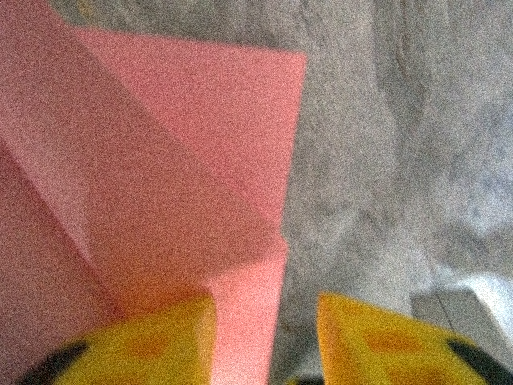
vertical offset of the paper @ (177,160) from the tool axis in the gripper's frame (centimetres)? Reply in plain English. Move 4.7 cm up.
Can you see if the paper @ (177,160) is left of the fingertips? Yes
